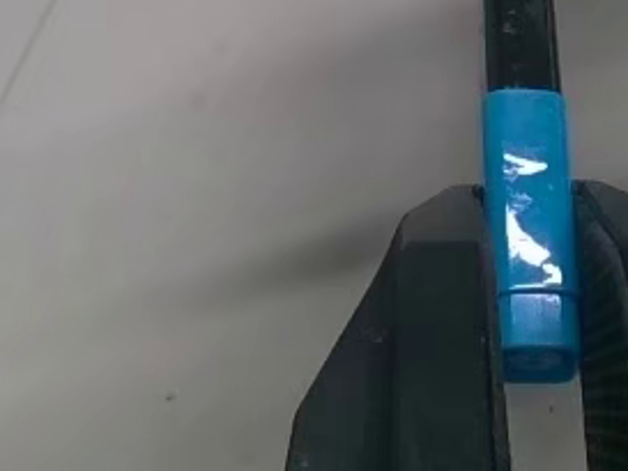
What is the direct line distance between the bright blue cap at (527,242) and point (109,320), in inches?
6.6 inches.
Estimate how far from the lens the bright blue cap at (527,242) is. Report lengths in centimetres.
9.3 centimetres.
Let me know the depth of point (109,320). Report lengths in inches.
9.6 inches.
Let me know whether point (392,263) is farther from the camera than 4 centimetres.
Yes.
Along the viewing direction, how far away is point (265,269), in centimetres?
22.5 centimetres.
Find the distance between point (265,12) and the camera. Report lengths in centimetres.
31.1 centimetres.
